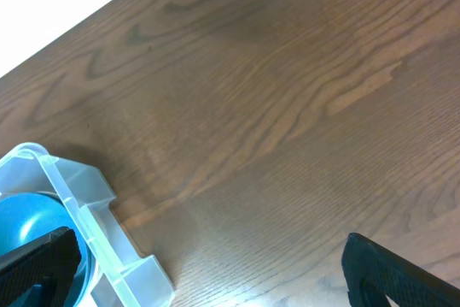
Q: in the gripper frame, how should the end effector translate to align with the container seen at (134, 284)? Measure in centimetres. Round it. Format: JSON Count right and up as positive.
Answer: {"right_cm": -8, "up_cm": -20}
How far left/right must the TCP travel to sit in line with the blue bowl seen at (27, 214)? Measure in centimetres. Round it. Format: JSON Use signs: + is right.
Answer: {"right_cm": -26}
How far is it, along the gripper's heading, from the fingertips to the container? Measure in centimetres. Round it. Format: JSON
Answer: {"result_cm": 15}
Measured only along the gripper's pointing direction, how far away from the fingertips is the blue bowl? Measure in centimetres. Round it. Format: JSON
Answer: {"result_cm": 25}
